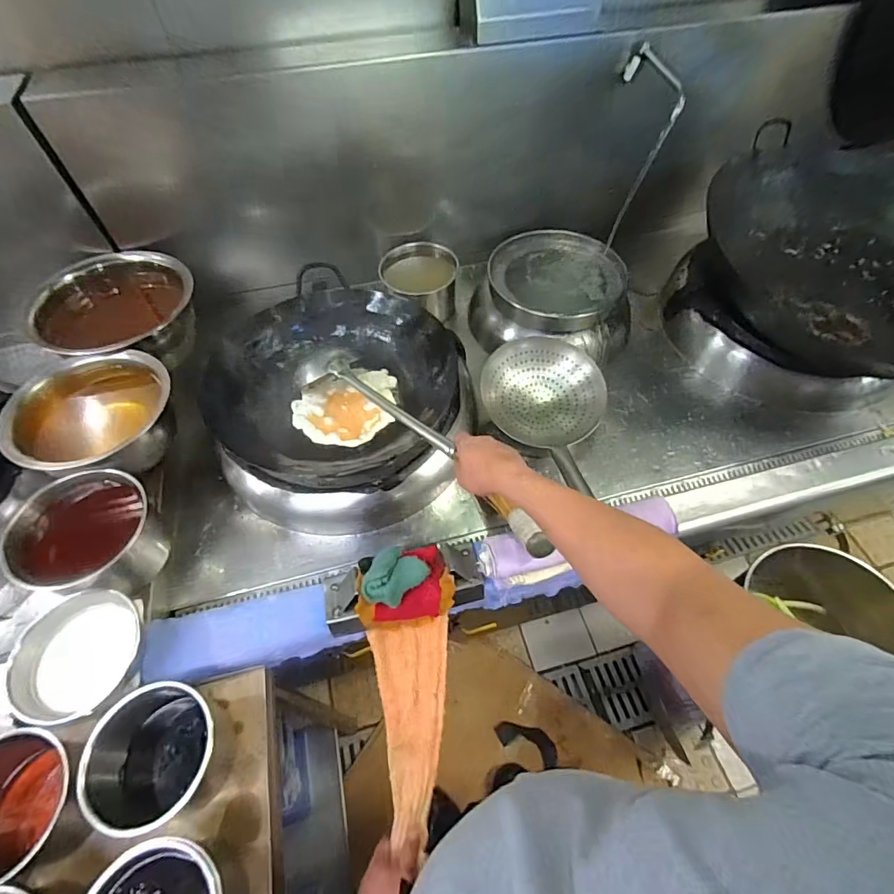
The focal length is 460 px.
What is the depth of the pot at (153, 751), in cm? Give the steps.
Opposite edges: (146, 684), (146, 834)
True size ~ 20.3 cm
Apparent size = 834 - 684 = 150 px
Distance from the camera = focal length * true size / apparent size = 460 * 20.3 / 150 = 62.3 cm
